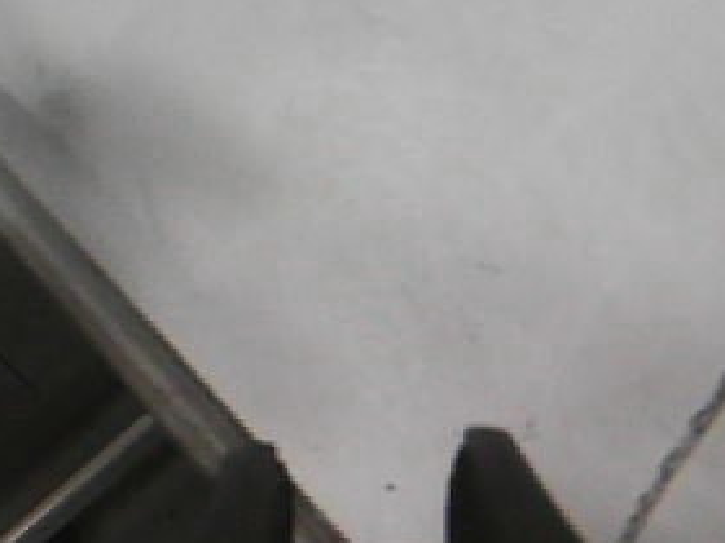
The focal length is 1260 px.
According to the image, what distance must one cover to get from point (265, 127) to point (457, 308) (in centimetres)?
7.2

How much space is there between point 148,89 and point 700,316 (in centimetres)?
17.6

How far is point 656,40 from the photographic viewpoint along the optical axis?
0.696ft

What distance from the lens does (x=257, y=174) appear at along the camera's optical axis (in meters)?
0.301

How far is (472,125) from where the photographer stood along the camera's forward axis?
24.5 centimetres

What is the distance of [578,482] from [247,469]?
14.3 centimetres

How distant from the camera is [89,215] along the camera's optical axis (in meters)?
0.371

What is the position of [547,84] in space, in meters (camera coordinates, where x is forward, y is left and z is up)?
(0.231, -0.034, 0.034)

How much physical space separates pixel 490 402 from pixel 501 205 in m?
0.039

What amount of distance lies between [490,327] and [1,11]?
223 mm

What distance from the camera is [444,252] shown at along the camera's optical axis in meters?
0.255

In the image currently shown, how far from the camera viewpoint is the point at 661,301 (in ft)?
0.720

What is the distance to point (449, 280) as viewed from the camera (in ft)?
0.836

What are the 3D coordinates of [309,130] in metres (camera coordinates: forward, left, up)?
(0.282, 0.012, 0.032)

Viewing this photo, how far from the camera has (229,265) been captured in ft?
1.035

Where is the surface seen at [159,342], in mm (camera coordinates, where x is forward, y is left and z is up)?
(350, 56, -19)

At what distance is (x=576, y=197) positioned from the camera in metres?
0.229

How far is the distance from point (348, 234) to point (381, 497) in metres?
0.058
